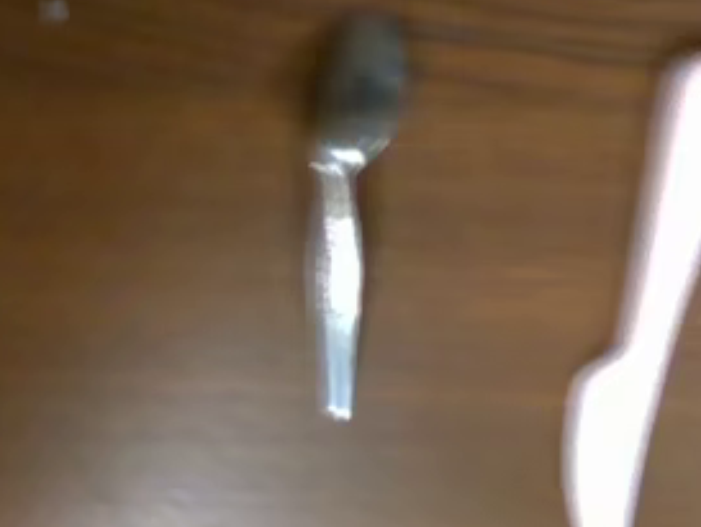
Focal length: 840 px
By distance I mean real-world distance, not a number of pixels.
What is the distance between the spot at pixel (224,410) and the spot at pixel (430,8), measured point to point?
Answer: Approximately 15.0 cm
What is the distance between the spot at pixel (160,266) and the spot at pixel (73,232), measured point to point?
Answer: Approximately 2.9 cm
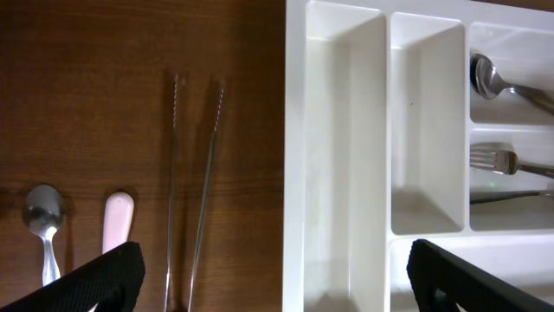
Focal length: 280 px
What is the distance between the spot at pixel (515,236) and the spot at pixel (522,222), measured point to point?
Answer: Approximately 4.1 cm
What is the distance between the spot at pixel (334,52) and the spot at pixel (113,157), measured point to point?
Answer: Approximately 23.0 cm
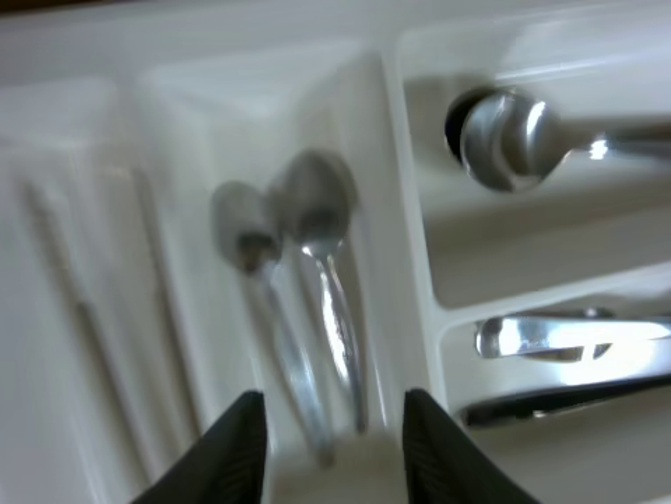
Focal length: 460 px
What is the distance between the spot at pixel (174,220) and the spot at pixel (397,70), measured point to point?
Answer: Approximately 10.8 cm
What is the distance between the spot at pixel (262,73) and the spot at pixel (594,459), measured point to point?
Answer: Approximately 22.3 cm
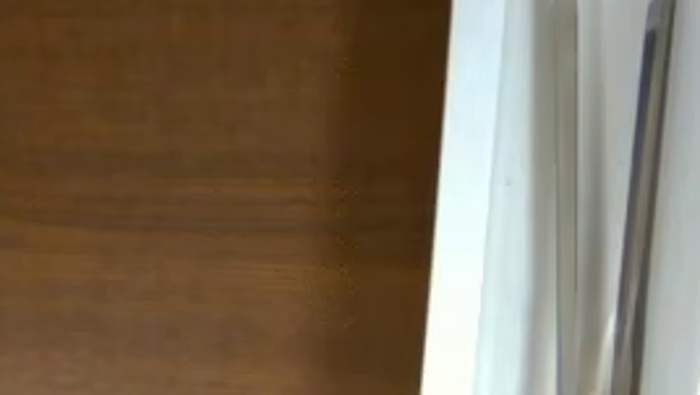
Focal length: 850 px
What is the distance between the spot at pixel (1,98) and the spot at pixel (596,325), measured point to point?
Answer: Approximately 26.8 cm
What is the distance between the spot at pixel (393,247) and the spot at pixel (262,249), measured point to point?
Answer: Approximately 5.4 cm
